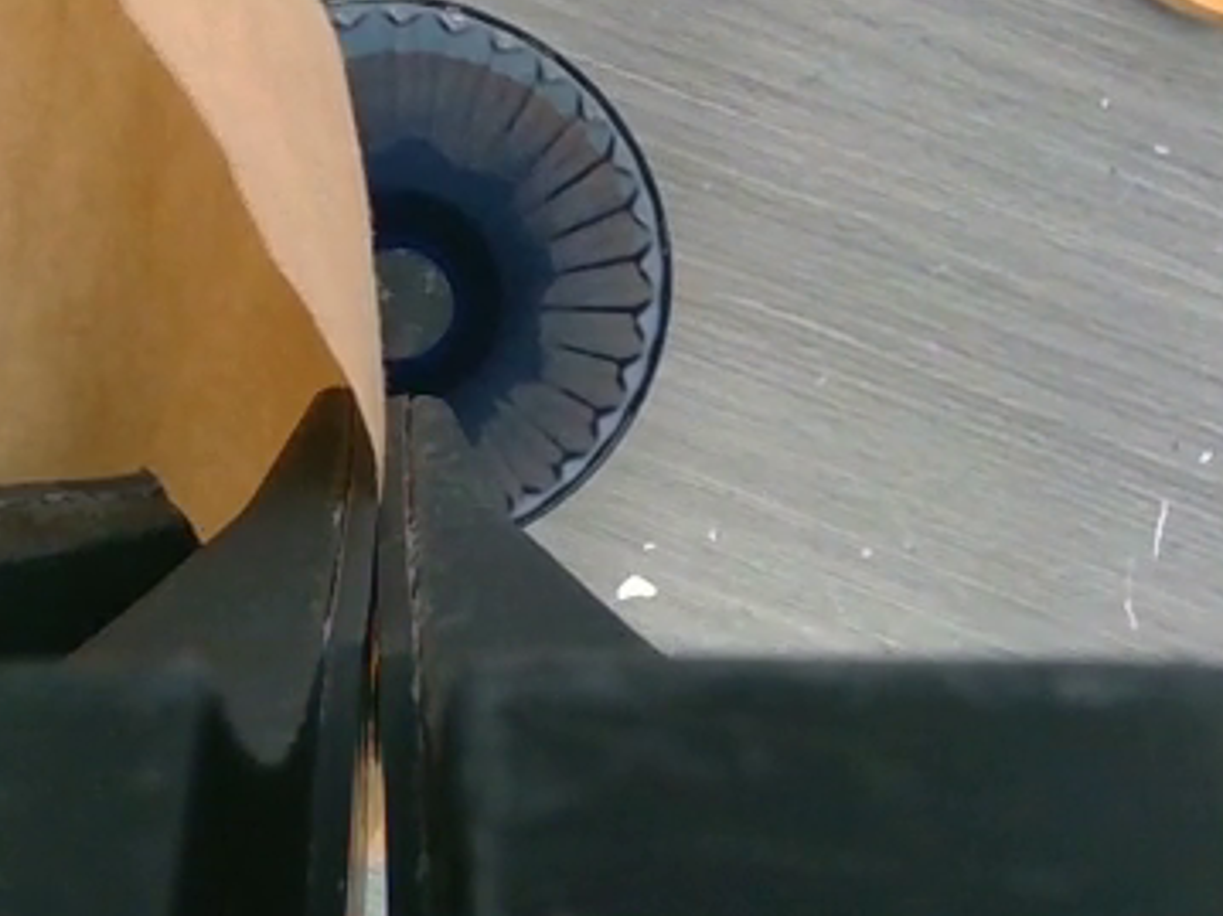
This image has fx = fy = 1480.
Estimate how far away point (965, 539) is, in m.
0.43
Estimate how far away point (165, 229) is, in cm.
14.1
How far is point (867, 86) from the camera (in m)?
0.44
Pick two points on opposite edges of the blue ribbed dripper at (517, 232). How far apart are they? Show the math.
True size ~ 8.3 cm
Endpoints: (483, 14), (559, 502)
Apparent size = sqrt((559 - 483)**2 + (502 - 14)**2) = 494 px
